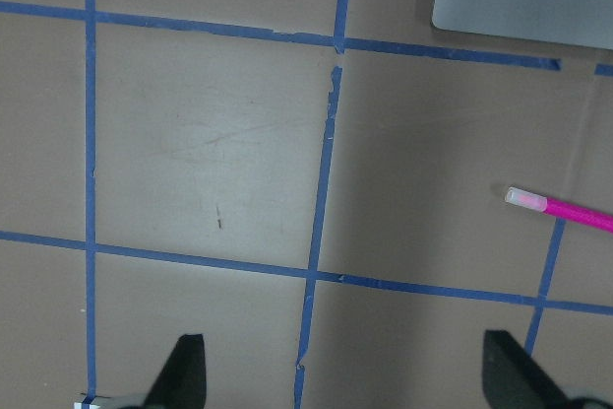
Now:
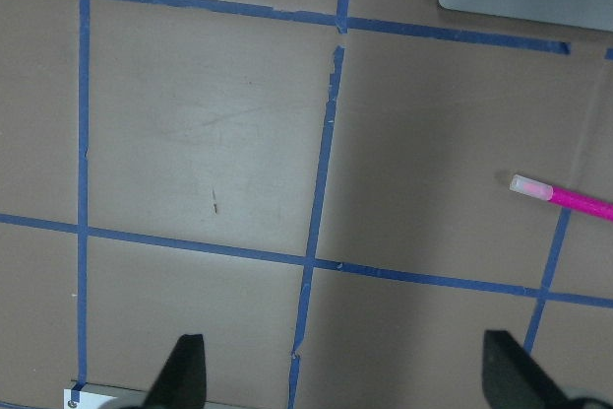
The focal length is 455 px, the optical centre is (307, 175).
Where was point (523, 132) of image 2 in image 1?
[518, 146]
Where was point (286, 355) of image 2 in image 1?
[291, 365]
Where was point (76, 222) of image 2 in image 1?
[84, 239]
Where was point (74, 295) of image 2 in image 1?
[83, 310]
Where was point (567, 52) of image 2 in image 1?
[557, 69]
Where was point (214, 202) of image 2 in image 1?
[218, 218]
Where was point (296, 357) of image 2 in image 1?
[301, 367]
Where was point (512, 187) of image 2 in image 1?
[507, 199]
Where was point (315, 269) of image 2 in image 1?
[317, 281]
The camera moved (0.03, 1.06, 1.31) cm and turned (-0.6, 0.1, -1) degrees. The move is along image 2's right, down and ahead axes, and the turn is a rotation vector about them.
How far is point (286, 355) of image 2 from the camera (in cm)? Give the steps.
Match in image 1: (291, 365)
Lens distortion: small
Without the rotation = (291, 365) rotated by (0.6, -0.1, 1) degrees = (287, 359)
Disparity in y = 359 - 355 = 4 px, too small to triangulate
Depth by eye ≈ 50.4 cm
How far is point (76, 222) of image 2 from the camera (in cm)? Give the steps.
Match in image 1: (84, 239)
Lens distortion: small
Without the rotation = (84, 239) rotated by (0.6, -0.1, 1) degrees = (82, 230)
Disparity in y = 230 - 222 = 8 px, too small to triangulate
Depth by eye ≈ 48.0 cm
